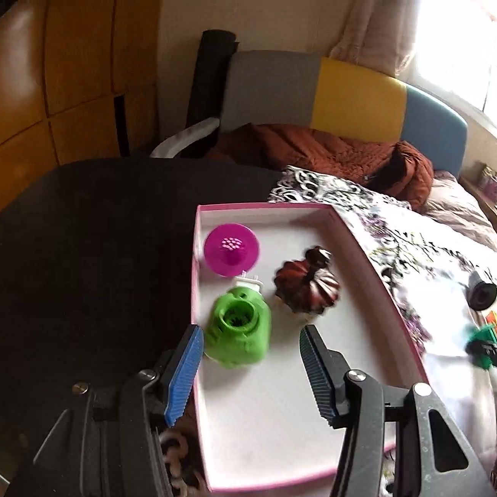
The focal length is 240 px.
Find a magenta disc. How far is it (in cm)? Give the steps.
Position in the image: (231, 254)
Edges: (202, 250), (260, 250)
Size in pixels = 260 - 202 = 58 px
True size ≈ 5.9 cm
Distance = focal length * true size / size in pixels = 240 * 5.9 / 58 = 24.4 cm
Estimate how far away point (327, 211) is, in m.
0.318
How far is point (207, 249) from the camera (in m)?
0.236
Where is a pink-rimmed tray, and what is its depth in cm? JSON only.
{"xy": [358, 296], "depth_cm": 24.3}
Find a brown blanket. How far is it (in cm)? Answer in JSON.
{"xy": [317, 153], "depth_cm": 64.8}
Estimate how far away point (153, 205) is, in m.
0.345
